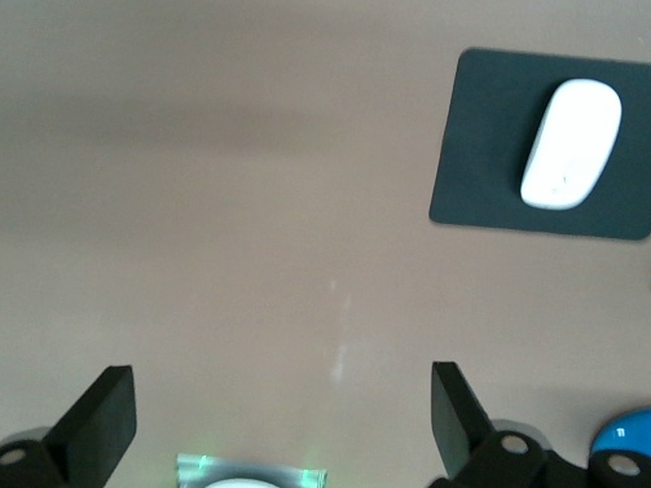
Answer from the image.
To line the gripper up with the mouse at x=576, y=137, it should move 21.6 cm to the right and 7.7 cm up.
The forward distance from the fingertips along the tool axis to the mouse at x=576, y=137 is 24.1 cm.
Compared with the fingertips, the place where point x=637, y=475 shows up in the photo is lower.
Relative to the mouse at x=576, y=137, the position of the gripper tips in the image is lower.
